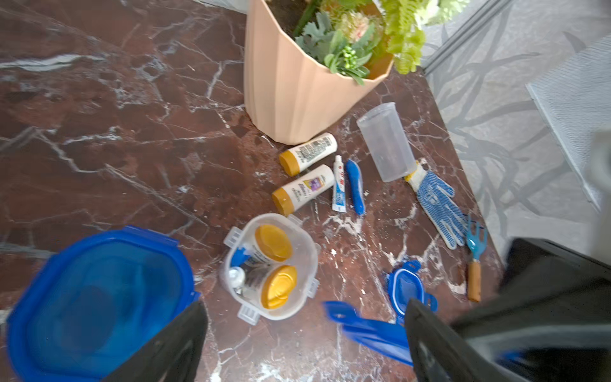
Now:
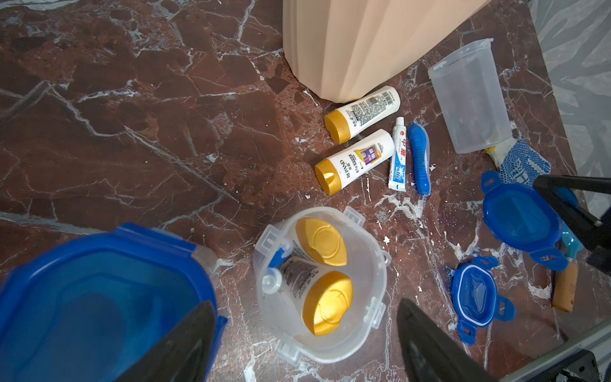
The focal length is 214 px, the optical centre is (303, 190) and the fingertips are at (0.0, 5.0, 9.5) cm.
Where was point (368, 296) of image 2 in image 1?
[306, 276]
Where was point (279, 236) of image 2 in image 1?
[241, 234]
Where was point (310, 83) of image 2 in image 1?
[266, 130]
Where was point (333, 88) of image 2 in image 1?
[284, 134]
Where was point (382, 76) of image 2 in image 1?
[320, 125]
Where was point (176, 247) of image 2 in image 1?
[165, 239]
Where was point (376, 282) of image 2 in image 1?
[311, 266]
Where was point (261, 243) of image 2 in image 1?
[228, 239]
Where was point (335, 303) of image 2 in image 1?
[284, 284]
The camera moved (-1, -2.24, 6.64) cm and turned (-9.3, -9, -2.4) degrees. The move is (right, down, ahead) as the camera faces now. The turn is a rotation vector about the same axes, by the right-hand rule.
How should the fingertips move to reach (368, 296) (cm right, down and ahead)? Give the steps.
Match in image 1: (306, 276)
Lens distortion: small
With the camera's turn undone = (306, 276) rotated by (9.3, 9, 2.4) degrees = (336, 239)
Shift in y = 239 − 296 = -57 px
Pixels from centre = 239 − 190 = 49 px
Depth = (focal length × move down − pixels from centre × move ahead) ÷ shift = (214 × (-2.24) − 49 × 6.64) ÷ (-57) = (-479.36 − 325.36) ÷ (-57) = -804.72 ÷ (-57) = 14.1 cm
Right of the camera ≈ 4.3 cm
Down from the camera ≈ 6.5 cm
From the fingertips = (right, down, depth) − fingertips = (4.3, 6.5, 14.1) − (0.0, 5.0, 9.5) = (4.3, 1.5, 4.6) cm
Would the fingertips close on that exact spot? no
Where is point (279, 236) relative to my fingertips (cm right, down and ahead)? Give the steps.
Match in image 1: (241, 234)
Lens distortion: small
With the camera's turn undone = (241, 234) rotated by (9.3, 9, 2.4) degrees = (276, 196)
Shift in y = 196 − 236 = -40 px
Pixels from centre = 196 − 190 = 6 px
Depth = (focal length × move down − pixels from centre × move ahead) ÷ shift = (214 × (-2.24) − 6 × 6.64) ÷ (-40) = (-479.36 − 39.84) ÷ (-40) = -519.2 ÷ (-40) = 13.0 cm
Right of the camera ≈ -1.4 cm
Down from the camera ≈ 2.6 cm
From the fingertips = (right, down, depth) − fingertips = (-1.4, 2.6, 13.0) − (0.0, 5.0, 9.5) = (-1.4, -2.4, 3.5) cm
Would the fingertips close on that exact spot? no
